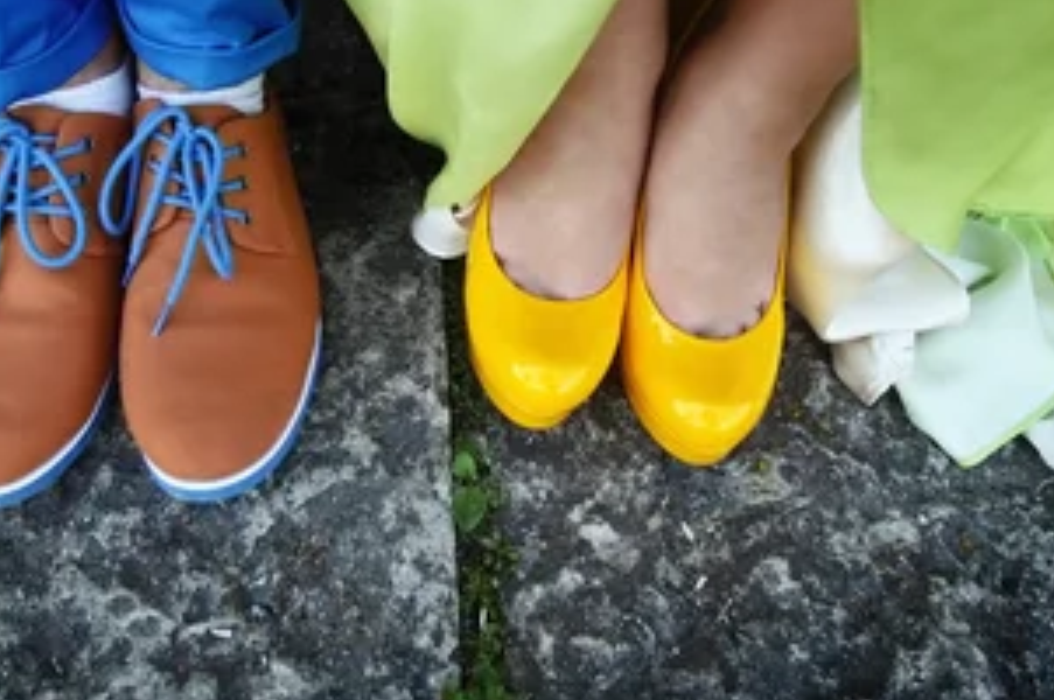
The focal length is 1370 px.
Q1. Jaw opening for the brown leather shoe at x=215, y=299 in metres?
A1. Roughly 0.098 metres.

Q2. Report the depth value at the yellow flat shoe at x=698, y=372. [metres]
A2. Roughly 0.676 metres.

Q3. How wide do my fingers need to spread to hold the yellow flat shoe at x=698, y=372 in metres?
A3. Roughly 0.085 metres.

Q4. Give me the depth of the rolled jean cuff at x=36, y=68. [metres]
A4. Roughly 0.697 metres.

